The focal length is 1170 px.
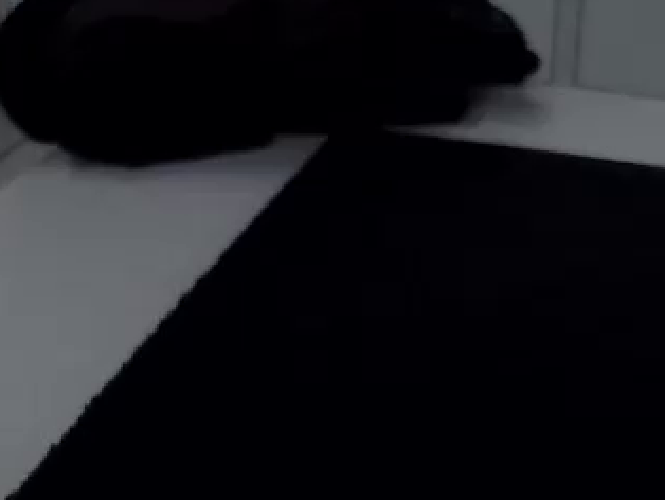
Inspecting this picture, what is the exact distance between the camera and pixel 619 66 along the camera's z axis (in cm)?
343.2

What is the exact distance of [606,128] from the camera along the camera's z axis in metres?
0.99

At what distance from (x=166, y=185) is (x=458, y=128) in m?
0.27

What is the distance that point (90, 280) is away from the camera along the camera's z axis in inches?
26.76

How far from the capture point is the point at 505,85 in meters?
1.10

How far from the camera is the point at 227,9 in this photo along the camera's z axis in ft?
2.61

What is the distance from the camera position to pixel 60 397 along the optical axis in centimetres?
56.0

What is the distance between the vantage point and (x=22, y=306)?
648mm

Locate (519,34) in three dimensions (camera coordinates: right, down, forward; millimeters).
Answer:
(161, -187, 989)

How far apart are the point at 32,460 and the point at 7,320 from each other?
144 millimetres

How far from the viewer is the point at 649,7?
3330 mm

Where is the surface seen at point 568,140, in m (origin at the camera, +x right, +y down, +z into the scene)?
(0.196, -0.092, 0.958)

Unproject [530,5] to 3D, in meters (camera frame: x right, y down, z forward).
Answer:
(0.591, -0.743, 3.423)

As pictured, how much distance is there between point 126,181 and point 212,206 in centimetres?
8.2

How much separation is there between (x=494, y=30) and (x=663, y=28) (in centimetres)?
258.9

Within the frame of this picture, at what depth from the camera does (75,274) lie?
0.69m
